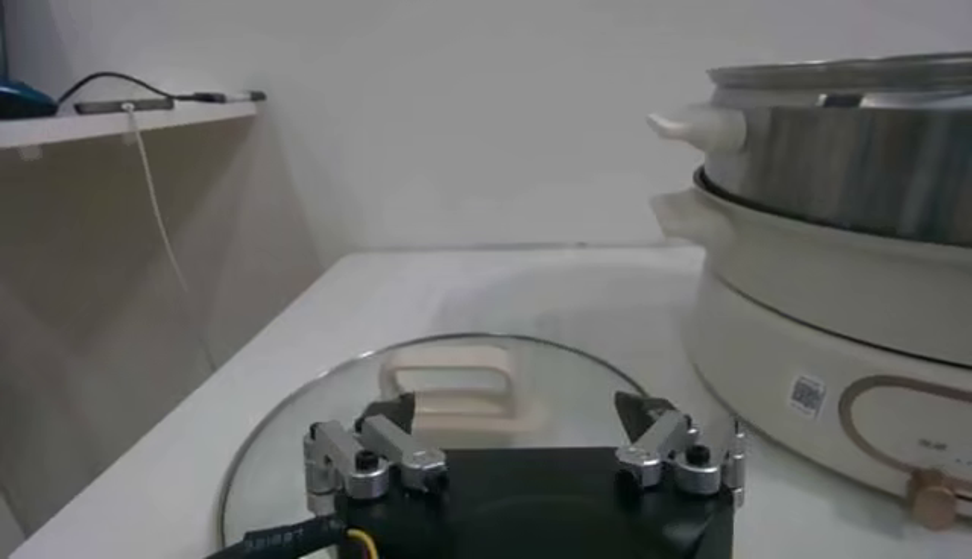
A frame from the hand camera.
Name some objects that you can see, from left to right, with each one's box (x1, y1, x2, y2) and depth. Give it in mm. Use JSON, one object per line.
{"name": "white shelf", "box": [0, 102, 257, 149], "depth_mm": 375}
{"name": "glass pot lid", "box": [217, 334, 645, 545], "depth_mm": 310}
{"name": "stainless steel steamer pot", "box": [649, 53, 972, 246], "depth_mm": 217}
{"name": "white electric cooker", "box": [649, 53, 972, 529], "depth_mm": 240}
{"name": "glass pot lid", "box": [709, 52, 972, 91], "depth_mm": 197}

